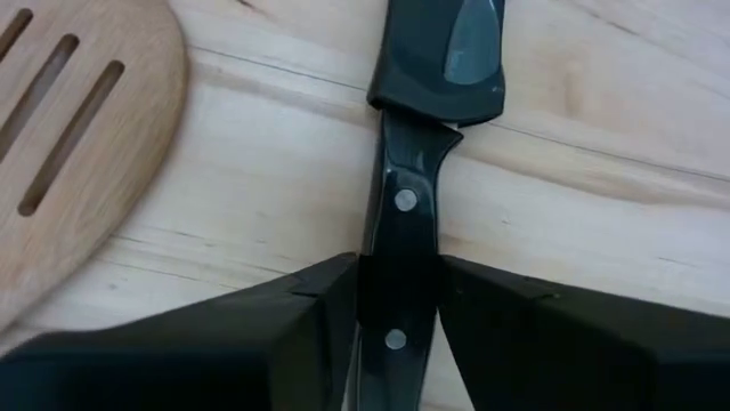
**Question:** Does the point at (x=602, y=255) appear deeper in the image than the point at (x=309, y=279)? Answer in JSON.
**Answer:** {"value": true}

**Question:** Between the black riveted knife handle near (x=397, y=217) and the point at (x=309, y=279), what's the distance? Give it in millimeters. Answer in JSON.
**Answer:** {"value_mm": 31}

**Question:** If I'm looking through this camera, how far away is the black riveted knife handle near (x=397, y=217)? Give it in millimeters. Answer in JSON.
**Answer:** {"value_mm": 95}

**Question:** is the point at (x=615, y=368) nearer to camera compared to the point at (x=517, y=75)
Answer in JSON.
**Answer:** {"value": true}

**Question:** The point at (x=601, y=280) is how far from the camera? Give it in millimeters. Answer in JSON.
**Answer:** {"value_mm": 106}

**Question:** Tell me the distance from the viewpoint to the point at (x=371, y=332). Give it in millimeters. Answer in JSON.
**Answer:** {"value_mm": 96}

